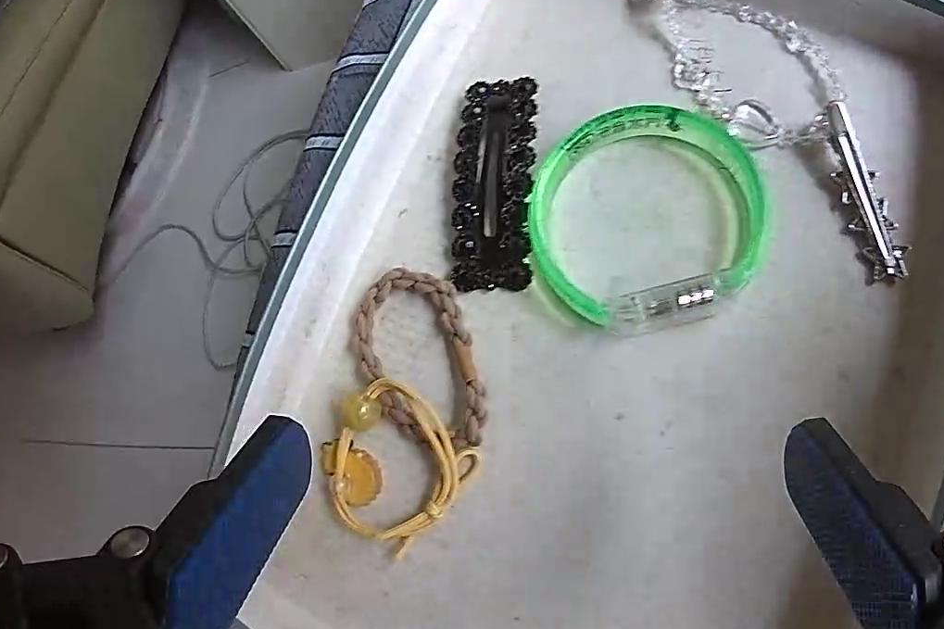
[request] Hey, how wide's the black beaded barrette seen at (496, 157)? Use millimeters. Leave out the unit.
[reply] 27
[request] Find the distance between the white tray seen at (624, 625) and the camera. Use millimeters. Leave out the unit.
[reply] 150
